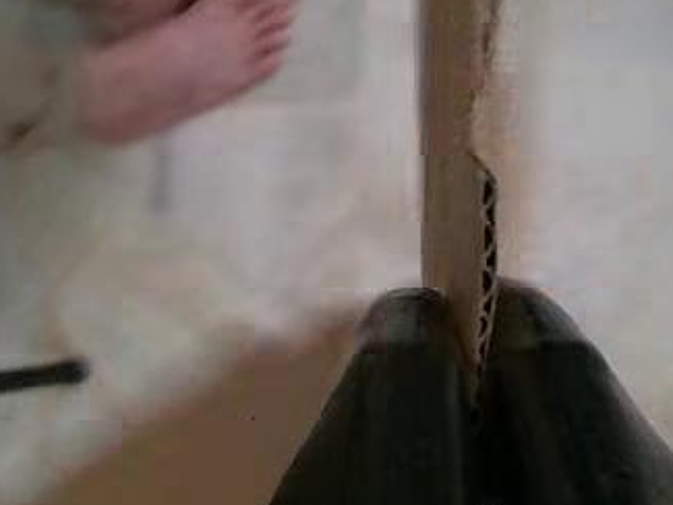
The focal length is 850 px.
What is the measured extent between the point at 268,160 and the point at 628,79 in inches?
12.96

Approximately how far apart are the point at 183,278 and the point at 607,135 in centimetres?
40.7

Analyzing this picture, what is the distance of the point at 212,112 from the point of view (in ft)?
2.702

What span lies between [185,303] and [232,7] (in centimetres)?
28.0

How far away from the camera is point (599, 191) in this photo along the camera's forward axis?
0.671 m

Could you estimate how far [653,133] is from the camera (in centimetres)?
66.3

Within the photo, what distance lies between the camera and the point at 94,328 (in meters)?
0.832

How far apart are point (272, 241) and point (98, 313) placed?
195 millimetres

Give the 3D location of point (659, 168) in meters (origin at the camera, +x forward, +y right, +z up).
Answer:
(0.657, 0.258, 0.067)

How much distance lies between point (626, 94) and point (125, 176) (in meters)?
0.482

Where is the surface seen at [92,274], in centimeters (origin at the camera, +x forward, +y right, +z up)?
(84.5, -24.1, -2.2)

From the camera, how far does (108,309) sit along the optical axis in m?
0.830

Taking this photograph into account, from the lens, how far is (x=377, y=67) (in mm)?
765

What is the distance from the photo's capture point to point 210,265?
796mm

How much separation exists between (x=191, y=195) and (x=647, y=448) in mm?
772

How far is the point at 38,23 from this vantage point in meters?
0.877

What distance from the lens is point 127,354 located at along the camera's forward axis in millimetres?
812

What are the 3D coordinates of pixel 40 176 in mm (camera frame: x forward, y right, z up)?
(885, -305, 77)
